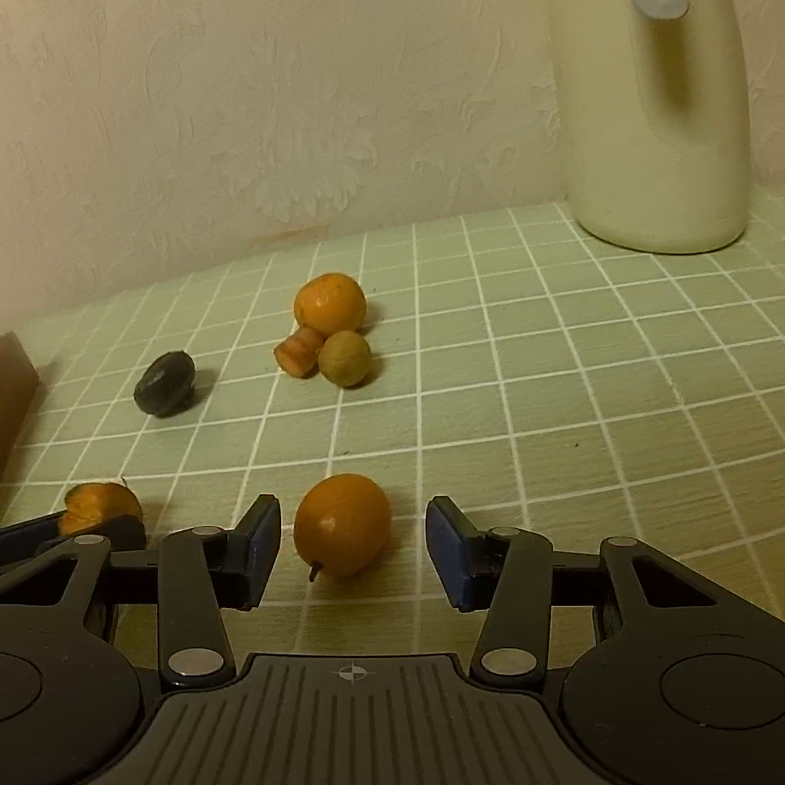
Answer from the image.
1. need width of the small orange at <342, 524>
3.2 cm
